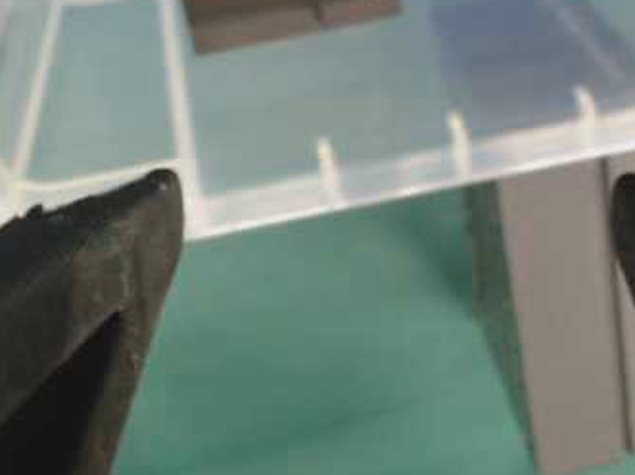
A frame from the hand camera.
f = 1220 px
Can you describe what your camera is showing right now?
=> A blurry close view shows a clear plastic container with dividers above a green surface, with a grey block-like object at the right and dark gripper fingers at the edges.
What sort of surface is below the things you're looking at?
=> A plain green surface
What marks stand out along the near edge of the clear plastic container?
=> Short, pale ridges stick up at intervals along its edge.
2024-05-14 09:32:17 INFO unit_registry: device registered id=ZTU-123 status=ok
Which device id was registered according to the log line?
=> ZTU-123
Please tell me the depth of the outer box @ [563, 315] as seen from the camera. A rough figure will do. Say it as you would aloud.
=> Sixteen inches.
